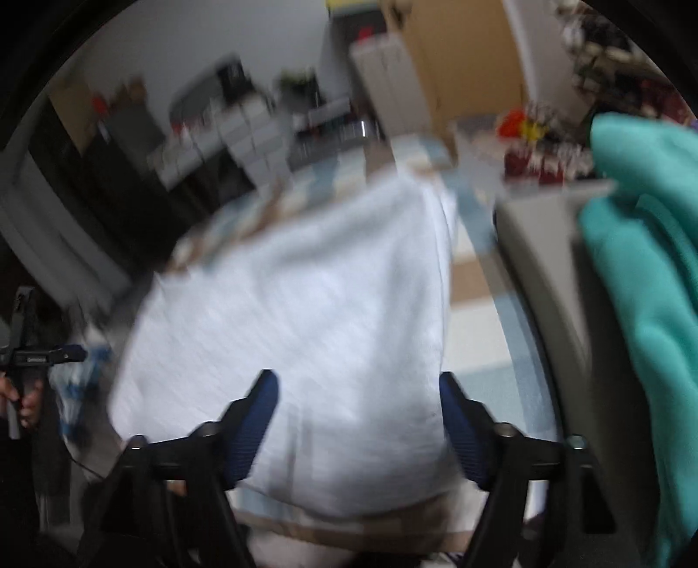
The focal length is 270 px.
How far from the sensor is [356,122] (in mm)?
1069

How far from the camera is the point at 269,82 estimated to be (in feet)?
4.29

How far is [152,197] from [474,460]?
7.371 ft

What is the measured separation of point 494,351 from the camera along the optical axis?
21.8cm

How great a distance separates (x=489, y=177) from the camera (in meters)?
1.01

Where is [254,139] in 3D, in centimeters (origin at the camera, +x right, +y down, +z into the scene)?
(-59.4, -94.7, 128.2)

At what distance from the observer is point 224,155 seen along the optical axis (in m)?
1.58

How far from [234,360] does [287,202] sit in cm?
39.4

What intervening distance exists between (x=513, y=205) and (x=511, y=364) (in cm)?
15.1

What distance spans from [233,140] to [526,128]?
1666 millimetres

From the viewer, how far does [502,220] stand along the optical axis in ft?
0.78

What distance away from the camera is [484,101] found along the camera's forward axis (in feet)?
4.59

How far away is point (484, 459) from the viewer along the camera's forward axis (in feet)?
0.20

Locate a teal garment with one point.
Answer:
(641, 283)

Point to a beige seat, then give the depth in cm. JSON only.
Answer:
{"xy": [545, 262], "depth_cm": 17.9}

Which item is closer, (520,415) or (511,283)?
(520,415)

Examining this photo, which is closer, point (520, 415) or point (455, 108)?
point (520, 415)

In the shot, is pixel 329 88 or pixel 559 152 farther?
pixel 329 88

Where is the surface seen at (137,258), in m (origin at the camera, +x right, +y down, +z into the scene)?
(-2.203, -0.437, 2.017)
